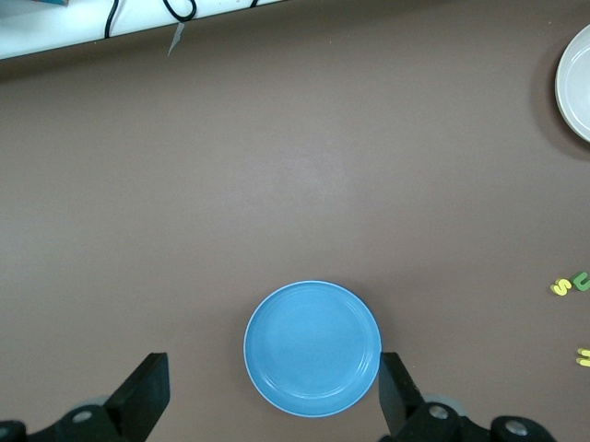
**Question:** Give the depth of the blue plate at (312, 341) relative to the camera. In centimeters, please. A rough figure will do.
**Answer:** about 53 centimeters

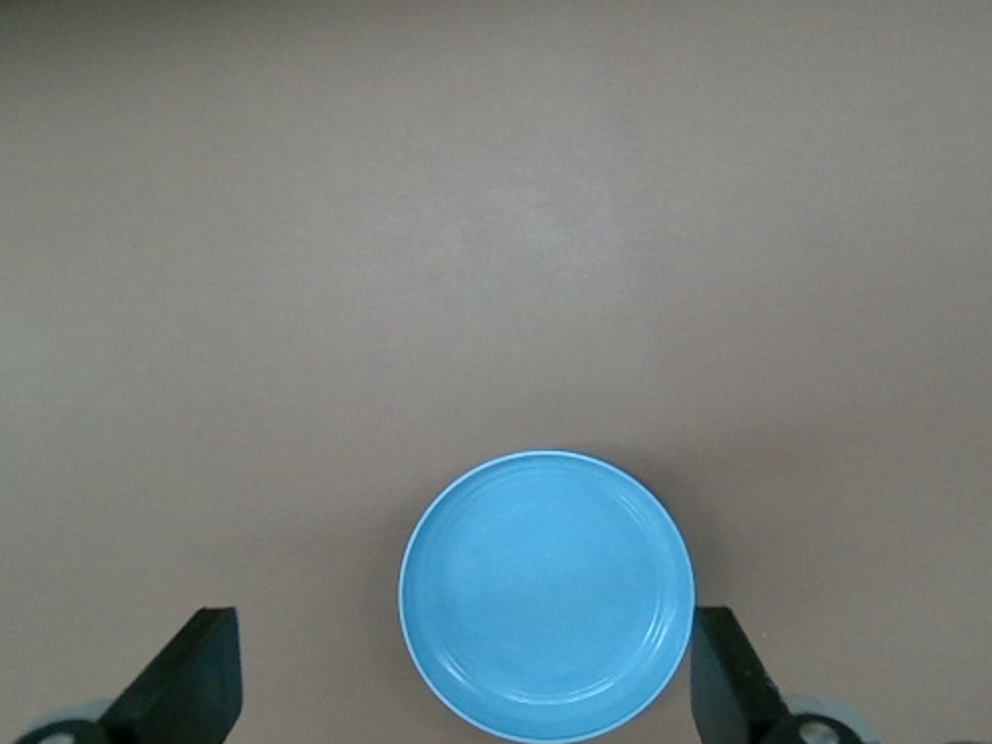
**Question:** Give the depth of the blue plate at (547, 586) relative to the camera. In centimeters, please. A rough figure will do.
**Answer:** about 53 centimeters

